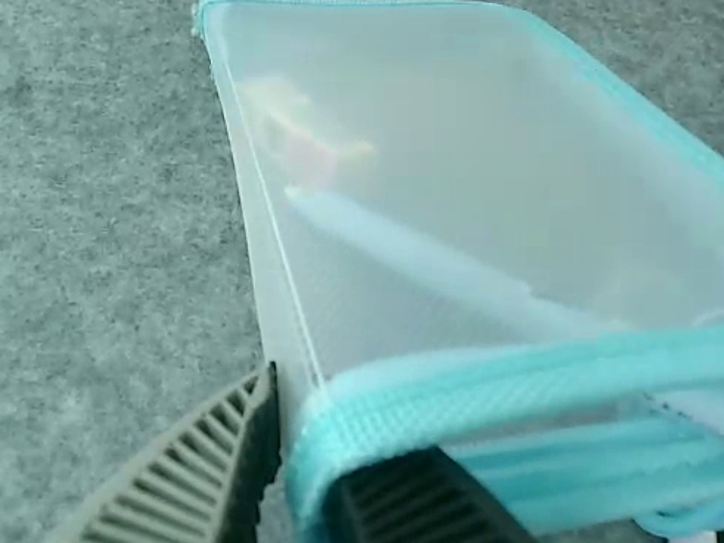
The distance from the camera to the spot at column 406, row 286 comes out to 0.180 meters.
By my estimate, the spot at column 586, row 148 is 0.238 meters from the camera.
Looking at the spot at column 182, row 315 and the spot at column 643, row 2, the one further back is the spot at column 643, row 2.
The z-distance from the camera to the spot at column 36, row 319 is 0.202 meters.
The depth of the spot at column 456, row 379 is 0.105 meters.
